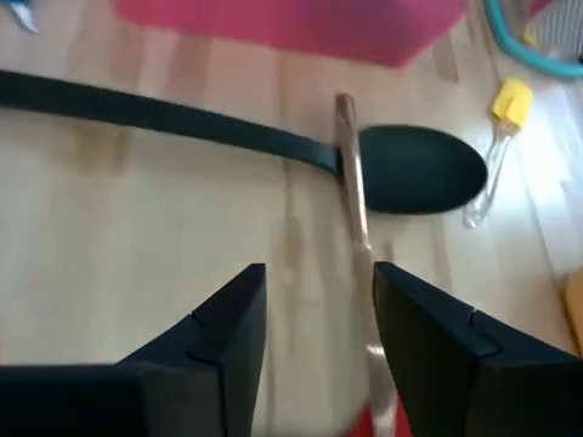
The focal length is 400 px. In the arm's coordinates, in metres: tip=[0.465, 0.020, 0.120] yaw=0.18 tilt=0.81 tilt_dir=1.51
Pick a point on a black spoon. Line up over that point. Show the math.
Black spoon: at (422, 168)
Spot straight below the gripper: (253, 339)
Offset right in the picture ≈ 0.108 m
Offset up in the picture ≈ 0.113 m
Picture right, in the arm's axes = (cos(yaw), sin(yaw)) = (cos(0.18), sin(0.18)) = (0.984, 0.179)
Picture up, in the arm's axes = (-sin(yaw), cos(yaw)) = (-0.179, 0.984)
Move = offset right × picture right + offset up × picture up = 0.108 × (0.984, 0.179) + 0.113 × (-0.179, 0.984) = (0.086, 0.131) m
Goal = tip + move = (0.465, 0.020) + (0.086, 0.131) = (0.551, 0.151) m
Distance to move = √(0.086² + 0.131²) = 0.157 m
Lined up to begin with (within 0.02 m)? 0.157 ≥ 0.02, so no
